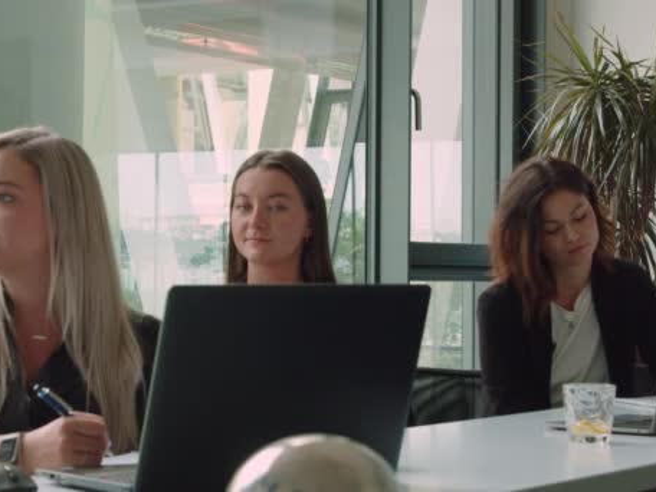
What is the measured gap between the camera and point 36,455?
185cm

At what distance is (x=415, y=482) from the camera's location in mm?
1787

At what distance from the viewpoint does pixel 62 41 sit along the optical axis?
347cm

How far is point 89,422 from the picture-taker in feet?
5.96

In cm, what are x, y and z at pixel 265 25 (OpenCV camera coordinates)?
(-21, -74, 428)

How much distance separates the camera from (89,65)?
3535 millimetres

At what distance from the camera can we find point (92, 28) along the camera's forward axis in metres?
3.56

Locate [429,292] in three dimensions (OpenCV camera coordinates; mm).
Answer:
(134, 62, 1679)

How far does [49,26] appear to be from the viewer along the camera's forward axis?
11.3 feet

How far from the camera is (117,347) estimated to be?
2.34 metres

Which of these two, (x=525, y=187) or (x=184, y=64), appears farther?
(x=184, y=64)

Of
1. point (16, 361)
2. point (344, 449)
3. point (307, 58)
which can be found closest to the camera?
point (344, 449)

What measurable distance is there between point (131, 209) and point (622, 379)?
1455 mm

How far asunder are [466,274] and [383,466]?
460 cm

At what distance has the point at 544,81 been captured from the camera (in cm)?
574

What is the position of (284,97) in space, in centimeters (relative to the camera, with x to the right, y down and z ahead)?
(-15, -50, 432)

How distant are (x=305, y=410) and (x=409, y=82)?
129 inches

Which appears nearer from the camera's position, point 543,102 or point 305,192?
point 305,192

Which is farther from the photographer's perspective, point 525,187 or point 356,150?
point 356,150

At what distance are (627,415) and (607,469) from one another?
70 centimetres

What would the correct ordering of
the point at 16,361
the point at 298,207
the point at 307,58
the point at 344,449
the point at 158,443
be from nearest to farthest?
the point at 344,449 → the point at 158,443 → the point at 16,361 → the point at 298,207 → the point at 307,58

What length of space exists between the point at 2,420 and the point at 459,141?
353cm

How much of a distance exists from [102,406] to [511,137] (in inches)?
145
